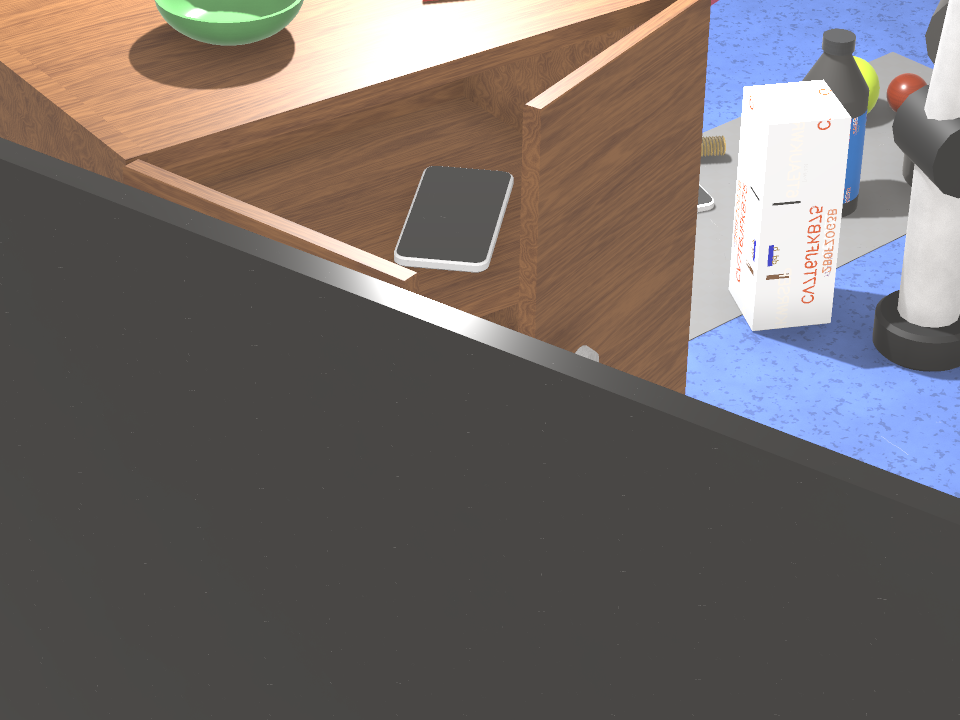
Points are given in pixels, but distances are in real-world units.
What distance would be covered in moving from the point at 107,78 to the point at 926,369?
31.57 inches

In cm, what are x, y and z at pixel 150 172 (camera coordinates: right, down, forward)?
(-20.4, -11.6, 156.7)

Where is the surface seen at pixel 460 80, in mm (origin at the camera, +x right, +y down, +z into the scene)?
(-16, -231, 2088)

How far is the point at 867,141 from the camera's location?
2.50 metres

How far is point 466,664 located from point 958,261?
0.80 metres

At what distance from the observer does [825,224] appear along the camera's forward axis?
2150 mm

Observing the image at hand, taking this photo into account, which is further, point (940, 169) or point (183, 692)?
point (940, 169)

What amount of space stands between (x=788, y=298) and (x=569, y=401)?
89.0 cm

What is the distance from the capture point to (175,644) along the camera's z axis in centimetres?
162.6

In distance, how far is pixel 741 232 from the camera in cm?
219.4

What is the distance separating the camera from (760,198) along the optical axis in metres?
2.13

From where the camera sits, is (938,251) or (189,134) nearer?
(189,134)

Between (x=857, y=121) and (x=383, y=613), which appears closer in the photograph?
(x=383, y=613)

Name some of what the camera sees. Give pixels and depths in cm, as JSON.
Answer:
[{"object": "bowl", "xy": [228, 19], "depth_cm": 174.7}, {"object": "box", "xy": [788, 204], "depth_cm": 213.1}]

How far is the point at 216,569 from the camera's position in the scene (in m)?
1.56

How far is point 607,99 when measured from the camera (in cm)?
171.9

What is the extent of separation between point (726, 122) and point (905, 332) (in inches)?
18.33

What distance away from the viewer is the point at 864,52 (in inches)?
105.10
